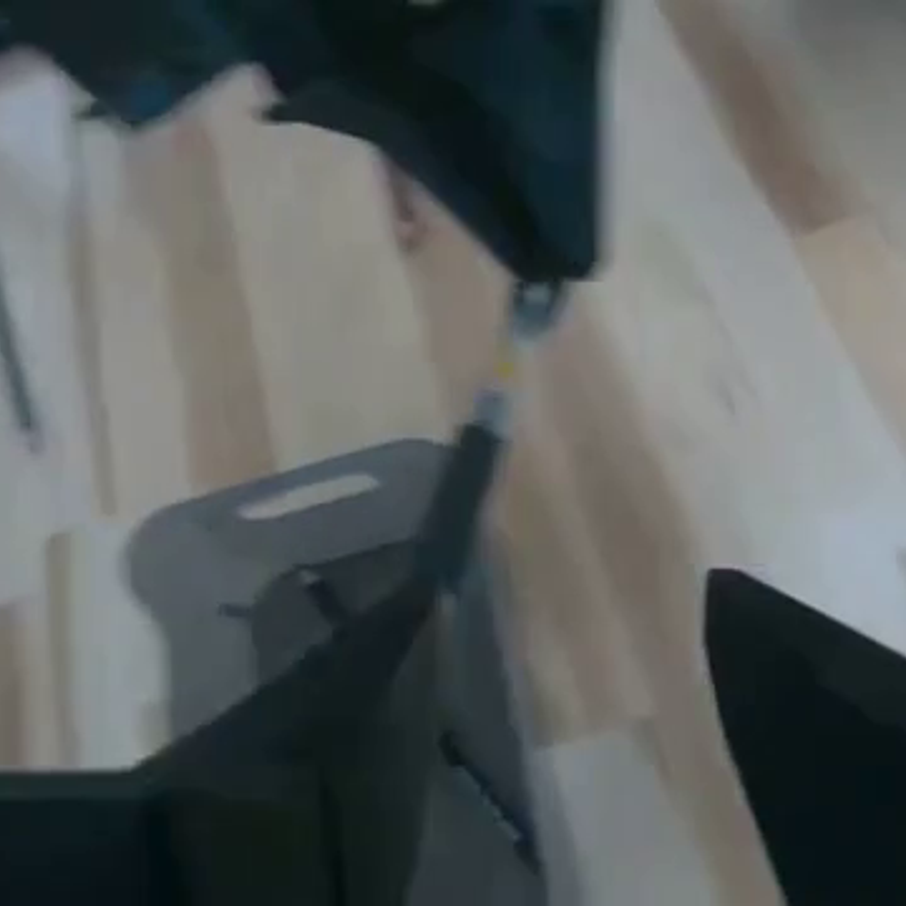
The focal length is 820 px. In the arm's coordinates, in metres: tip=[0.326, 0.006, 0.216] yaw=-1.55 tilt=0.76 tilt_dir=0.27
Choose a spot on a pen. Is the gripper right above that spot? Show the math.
Pen: pixel (474, 454)
Spot straight below the gripper: (661, 715)
Error right in the picture: about -0.027 m
Error up in the picture: about 0.043 m
Picture right, in the arm's axes = (cos(yaw), sin(yaw)) = (cos(-1.55), sin(-1.55)) = (0.021, -1.000)
Picture up, in the arm's axes = (-sin(yaw), cos(yaw)) = (1.000, 0.021)
Move = error right * picture right + error up * picture up = -0.027 * (0.021, -1.000) + 0.043 * (1.000, 0.021) = (0.042, 0.028) m
Goal = tip + move = (0.326, 0.006) + (0.042, 0.028) = (0.368, 0.034) m
Length of the move = sqrt(0.042^2 + 0.028^2) = 0.050 m
Lined up (within 0.02 m)? 0.050 >= 0.02, so no
